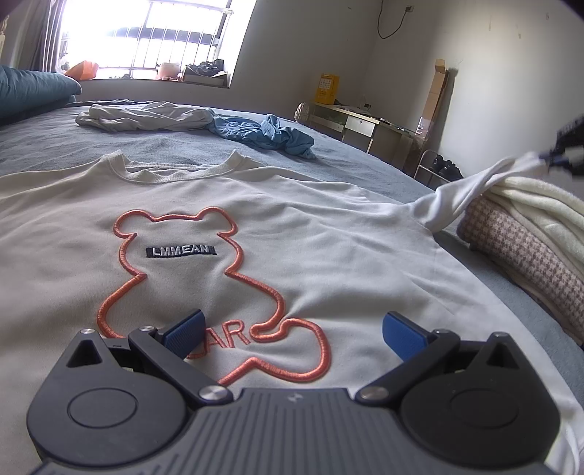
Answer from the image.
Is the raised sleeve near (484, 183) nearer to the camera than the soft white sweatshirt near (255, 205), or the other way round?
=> The soft white sweatshirt.
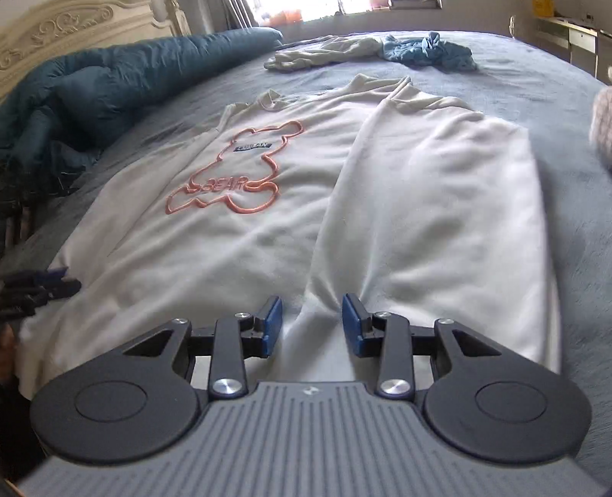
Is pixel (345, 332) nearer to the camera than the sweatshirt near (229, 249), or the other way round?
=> Pixel (345, 332).
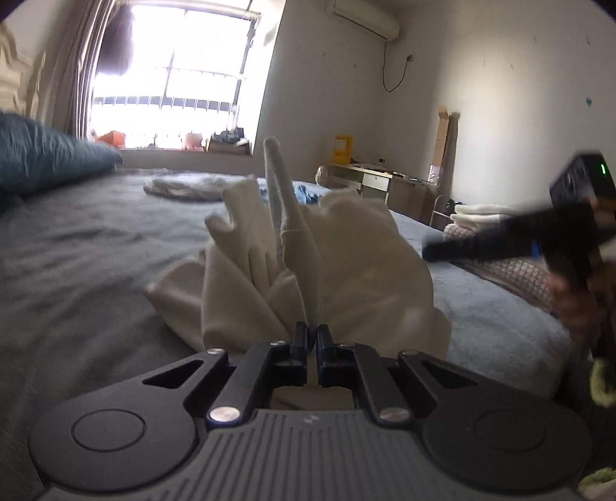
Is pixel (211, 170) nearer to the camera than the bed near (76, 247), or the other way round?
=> The bed near (76, 247).
